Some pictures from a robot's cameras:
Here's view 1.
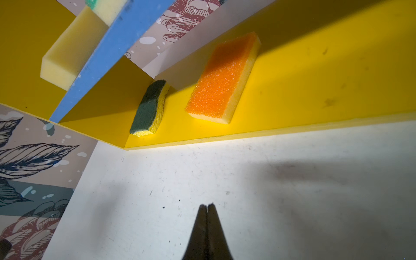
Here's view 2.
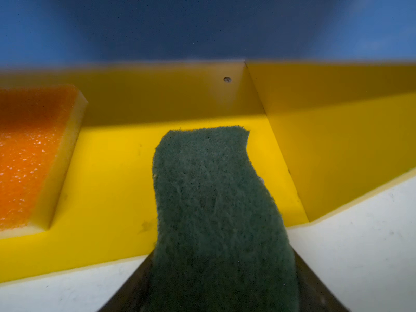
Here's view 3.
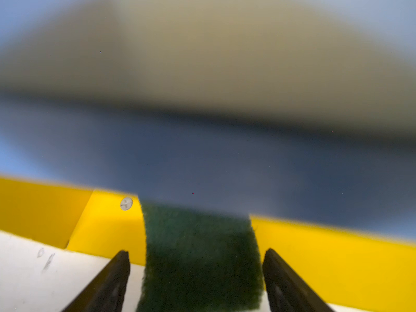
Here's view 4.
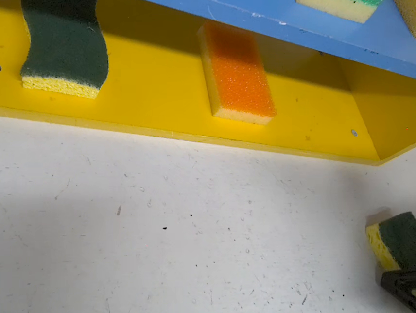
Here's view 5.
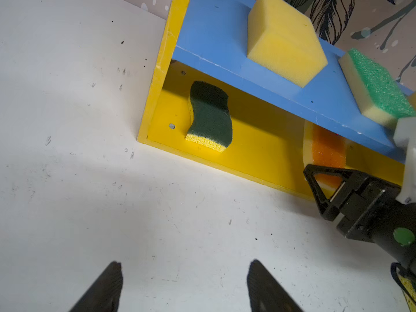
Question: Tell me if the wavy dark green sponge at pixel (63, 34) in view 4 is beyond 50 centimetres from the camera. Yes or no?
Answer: no

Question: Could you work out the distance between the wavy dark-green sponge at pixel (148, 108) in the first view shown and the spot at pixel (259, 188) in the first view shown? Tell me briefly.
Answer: ~23.4 centimetres

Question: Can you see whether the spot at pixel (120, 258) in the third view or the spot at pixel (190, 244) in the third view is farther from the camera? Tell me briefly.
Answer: The spot at pixel (190, 244) in the third view, it's more distant.

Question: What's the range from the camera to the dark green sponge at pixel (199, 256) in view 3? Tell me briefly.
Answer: It's roughly 10.0 centimetres from the lens.

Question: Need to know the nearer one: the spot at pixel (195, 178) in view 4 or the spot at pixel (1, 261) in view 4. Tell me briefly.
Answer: The spot at pixel (1, 261) in view 4, I think.

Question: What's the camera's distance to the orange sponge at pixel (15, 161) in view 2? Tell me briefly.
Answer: 12.6 centimetres from the camera.

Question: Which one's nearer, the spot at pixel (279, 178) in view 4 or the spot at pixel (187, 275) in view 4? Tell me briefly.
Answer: Looks like the spot at pixel (187, 275) in view 4.

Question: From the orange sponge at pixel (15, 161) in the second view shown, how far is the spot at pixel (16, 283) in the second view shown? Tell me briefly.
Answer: 6.9 centimetres or so.

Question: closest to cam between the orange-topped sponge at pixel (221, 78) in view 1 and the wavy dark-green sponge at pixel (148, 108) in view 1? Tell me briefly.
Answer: It looks like the orange-topped sponge is nearer.

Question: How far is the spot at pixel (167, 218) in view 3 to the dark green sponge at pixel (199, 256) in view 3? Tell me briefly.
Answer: It comes to 2.8 centimetres.

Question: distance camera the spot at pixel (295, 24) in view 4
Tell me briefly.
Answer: 23.9 centimetres from the camera.

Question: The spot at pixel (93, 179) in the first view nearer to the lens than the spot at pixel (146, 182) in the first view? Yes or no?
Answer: no

